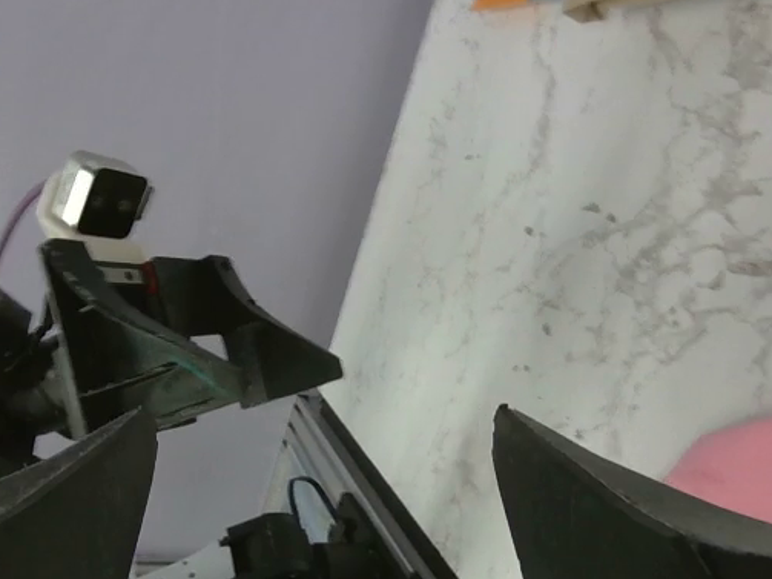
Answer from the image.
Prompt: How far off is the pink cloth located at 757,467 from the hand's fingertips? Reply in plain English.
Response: The gap from the gripper tips to the pink cloth located at 757,467 is around 9.8 in.

